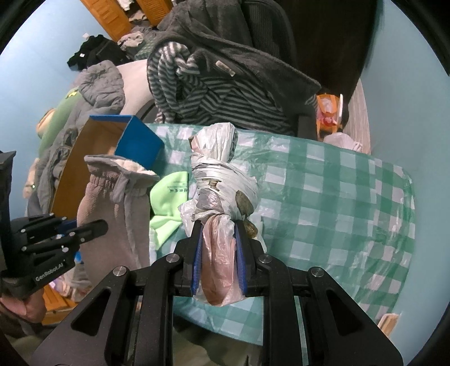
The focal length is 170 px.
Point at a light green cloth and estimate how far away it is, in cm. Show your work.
Position in the image: (169, 192)
Opposite edges: (168, 237), (169, 174)
Apparent size = sqrt((169 - 168)^2 + (237 - 174)^2) = 63 px
Physical size ≈ 12.0 cm
Depth = focal length * physical size / apparent size = 170 * 12.0 / 63 = 32.4 cm
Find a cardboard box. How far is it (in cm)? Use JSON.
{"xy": [124, 136], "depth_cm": 27.3}
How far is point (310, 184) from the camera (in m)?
0.27
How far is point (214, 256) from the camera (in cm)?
10.0
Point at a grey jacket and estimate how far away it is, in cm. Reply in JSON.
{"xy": [100, 83], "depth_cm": 90.7}
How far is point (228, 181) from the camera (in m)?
0.12
